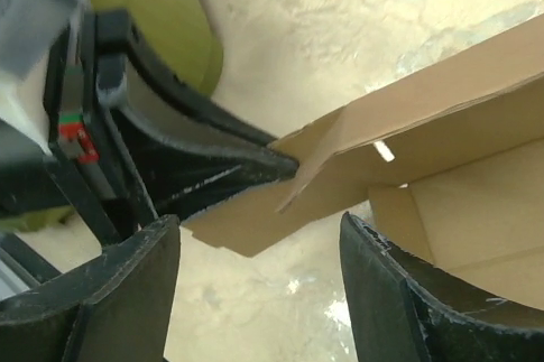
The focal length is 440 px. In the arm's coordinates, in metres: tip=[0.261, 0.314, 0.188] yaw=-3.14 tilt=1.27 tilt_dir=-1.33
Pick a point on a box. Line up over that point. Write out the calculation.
Box: at (478, 156)
Going straight down, the gripper lands at: (420, 266)
Offset right in the image: about 0.047 m
Offset up in the image: about 0.058 m
Image right, in the arm's axes = (cos(yaw), sin(yaw)) = (cos(-3.14), sin(-3.14)) = (-1.000, -0.002)
Image up, in the arm's axes = (-sin(yaw), cos(yaw)) = (0.002, -1.000)
Move = offset right * image right + offset up * image up = 0.047 * (-1.000, -0.002) + 0.058 * (0.002, -1.000) = (-0.047, -0.058) m
Goal = tip + move = (0.261, 0.314) + (-0.047, -0.058) = (0.214, 0.256) m
Distance to move = sqrt((-0.047)^2 + (-0.058)^2) = 0.075 m
Lined up before the move (within 0.02 m)? 0.075 >= 0.02, so no
